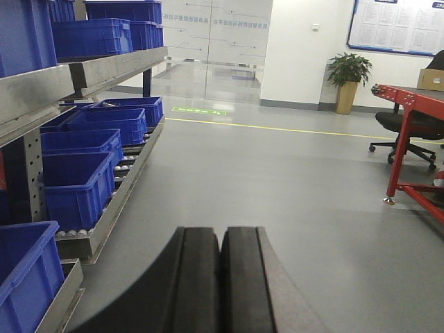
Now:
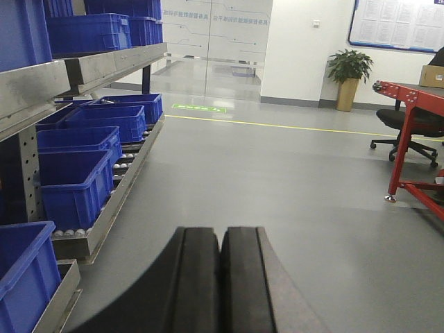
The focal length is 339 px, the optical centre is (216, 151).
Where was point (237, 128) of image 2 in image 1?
[237, 131]
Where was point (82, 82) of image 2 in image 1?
[85, 86]
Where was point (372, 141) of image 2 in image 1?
[371, 144]
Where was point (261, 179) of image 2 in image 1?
[260, 181]
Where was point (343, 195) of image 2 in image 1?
[342, 198]
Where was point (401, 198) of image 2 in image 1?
[399, 200]
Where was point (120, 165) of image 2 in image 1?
[121, 167]
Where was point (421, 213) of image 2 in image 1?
[419, 215]
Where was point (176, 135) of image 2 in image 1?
[176, 138]
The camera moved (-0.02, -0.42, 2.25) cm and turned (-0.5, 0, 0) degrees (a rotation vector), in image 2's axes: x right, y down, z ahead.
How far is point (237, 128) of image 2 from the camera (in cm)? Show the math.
Same point in image 1: (237, 131)
Lens distortion: small
Without the rotation = (237, 131) rotated by (0.5, 0, 0) degrees = (237, 128)
Disparity in x = 237 - 237 = 0 px, too small to triangulate
Estimated depth ~ 385.7 cm
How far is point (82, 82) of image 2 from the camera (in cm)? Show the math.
Same point in image 1: (85, 86)
Lens distortion: small
Without the rotation = (85, 86) rotated by (0.5, 0, 0) degrees = (85, 83)
Disparity in x = 85 - 82 = 3 px, too small to triangulate
Estimated depth ~ 91.1 cm
